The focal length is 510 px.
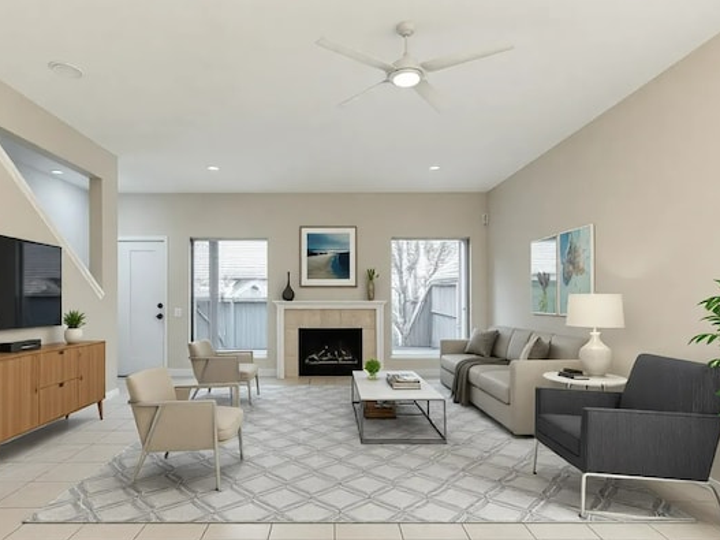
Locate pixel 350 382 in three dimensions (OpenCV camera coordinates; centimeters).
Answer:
(-14, 160, 729)

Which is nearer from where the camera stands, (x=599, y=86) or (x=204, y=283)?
(x=599, y=86)

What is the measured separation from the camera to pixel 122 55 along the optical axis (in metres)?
3.43

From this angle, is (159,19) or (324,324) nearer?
(159,19)

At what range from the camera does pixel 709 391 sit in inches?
116

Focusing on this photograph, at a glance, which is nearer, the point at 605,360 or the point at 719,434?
the point at 719,434

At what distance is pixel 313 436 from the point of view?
4.51 m

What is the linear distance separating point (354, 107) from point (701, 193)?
2676mm

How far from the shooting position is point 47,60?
351 centimetres

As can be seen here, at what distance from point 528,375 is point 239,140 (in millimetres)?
3664

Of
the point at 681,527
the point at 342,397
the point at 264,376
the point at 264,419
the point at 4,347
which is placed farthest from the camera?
the point at 264,376

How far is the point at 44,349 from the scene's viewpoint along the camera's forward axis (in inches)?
160

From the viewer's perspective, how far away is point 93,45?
3.29m

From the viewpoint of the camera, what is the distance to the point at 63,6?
2.83m

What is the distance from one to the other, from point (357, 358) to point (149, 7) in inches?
237

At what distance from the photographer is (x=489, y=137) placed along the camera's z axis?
17.6 feet

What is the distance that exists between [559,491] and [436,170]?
4.38m

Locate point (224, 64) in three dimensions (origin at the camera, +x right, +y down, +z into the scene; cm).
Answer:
(-97, -147, 360)

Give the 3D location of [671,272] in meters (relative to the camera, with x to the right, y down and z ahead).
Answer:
(2.23, 0.02, 3.73)

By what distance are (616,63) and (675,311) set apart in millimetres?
1799

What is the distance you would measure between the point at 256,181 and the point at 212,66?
363 cm

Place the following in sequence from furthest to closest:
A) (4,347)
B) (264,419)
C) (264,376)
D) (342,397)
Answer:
(264,376), (342,397), (264,419), (4,347)

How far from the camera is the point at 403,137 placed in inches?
210
